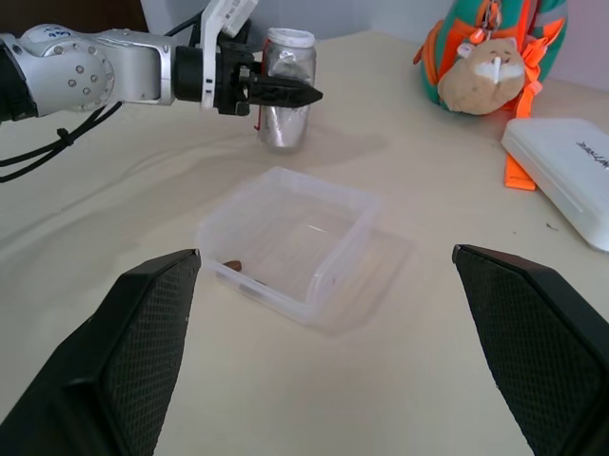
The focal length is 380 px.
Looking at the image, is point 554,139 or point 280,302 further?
point 554,139

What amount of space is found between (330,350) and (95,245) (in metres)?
0.211

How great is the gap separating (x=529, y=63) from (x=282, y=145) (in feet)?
1.068

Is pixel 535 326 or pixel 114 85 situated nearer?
pixel 535 326

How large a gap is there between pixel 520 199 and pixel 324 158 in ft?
0.642

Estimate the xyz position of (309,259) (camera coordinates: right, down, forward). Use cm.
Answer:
(0.9, 2.6, 29.2)

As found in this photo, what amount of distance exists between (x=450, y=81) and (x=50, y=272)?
1.422ft

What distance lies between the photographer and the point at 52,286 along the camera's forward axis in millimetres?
276

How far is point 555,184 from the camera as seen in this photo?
1.074 ft

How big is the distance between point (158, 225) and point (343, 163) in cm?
19.5

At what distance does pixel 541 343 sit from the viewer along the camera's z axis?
0.221 feet

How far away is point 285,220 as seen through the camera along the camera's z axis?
326mm

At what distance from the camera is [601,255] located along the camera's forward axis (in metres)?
0.289

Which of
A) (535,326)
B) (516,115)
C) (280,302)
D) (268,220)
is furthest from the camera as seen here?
(516,115)

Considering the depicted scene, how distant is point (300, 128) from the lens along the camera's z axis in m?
0.395

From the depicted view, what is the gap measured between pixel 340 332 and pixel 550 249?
188 millimetres

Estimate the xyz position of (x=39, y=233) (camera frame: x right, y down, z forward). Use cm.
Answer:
(-22.4, 0.6, 32.1)

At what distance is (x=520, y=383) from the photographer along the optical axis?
0.073 m

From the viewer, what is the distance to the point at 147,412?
6.8cm

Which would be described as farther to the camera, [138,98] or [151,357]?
[138,98]

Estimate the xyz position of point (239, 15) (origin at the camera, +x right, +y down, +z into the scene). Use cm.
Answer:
(-4.9, -17.6, 31.2)

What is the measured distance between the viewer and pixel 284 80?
341mm

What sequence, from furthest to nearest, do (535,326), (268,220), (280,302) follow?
(268,220) → (280,302) → (535,326)
